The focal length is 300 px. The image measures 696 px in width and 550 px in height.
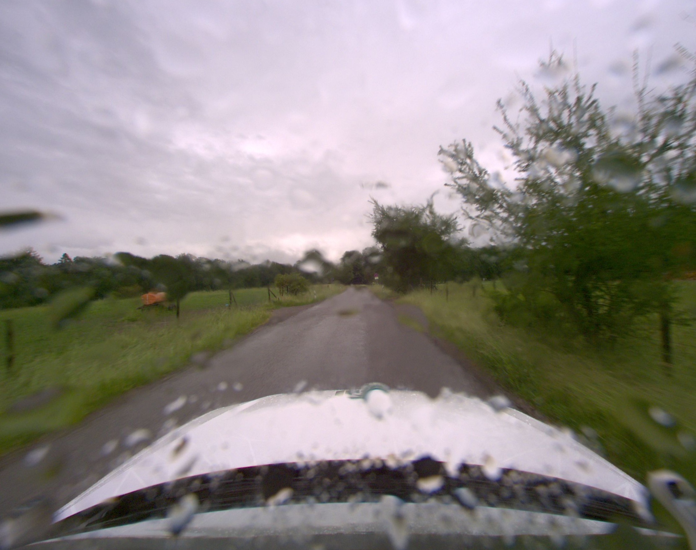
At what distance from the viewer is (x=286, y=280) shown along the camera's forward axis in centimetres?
2778

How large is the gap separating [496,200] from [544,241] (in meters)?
1.79

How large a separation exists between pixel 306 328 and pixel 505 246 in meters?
6.20

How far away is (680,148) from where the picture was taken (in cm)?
342

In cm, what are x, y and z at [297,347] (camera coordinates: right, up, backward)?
(-111, -160, -685)

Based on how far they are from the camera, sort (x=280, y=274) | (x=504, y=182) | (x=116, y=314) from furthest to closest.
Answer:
(x=280, y=274)
(x=116, y=314)
(x=504, y=182)

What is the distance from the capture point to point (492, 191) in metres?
6.44

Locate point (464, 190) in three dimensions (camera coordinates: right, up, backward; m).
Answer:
(2.38, 1.70, -6.15)

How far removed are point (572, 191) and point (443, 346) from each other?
3.91 metres

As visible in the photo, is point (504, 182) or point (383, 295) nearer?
point (504, 182)

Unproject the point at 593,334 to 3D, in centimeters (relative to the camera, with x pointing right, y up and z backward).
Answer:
(414, -98, -502)

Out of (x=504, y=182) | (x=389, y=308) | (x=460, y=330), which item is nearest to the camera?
(x=504, y=182)

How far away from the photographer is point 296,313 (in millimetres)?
15955

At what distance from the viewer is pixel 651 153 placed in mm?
3511

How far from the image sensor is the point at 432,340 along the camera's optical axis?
7.16 m

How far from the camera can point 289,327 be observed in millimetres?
9987

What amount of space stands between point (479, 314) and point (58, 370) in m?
9.51

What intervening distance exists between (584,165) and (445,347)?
4122 mm

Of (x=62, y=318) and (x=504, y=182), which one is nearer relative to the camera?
(x=504, y=182)

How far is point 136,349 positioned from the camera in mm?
7333

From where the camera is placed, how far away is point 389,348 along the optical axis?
20.9 ft

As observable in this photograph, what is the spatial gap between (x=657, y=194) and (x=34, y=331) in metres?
22.4
